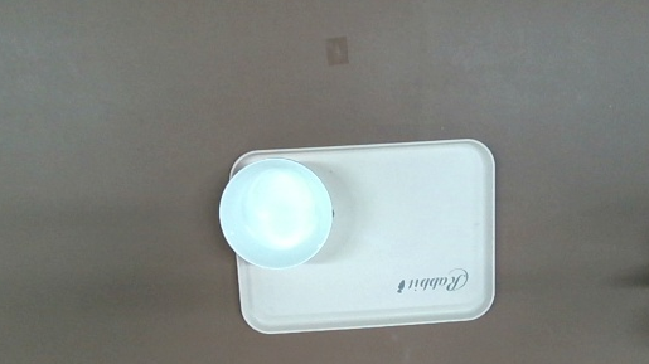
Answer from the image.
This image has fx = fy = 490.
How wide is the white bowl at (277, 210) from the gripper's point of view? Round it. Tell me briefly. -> I'd estimate 12 centimeters.
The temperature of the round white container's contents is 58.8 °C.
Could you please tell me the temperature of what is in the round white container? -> 58.8 °C
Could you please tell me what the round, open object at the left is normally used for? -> It looks like a bowl, which is normally used for holding food or liquids.
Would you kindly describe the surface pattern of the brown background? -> It is mostly plain brown, with a small, darker square patch near the top.
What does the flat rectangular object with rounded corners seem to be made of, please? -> It seems to be made of plastic.
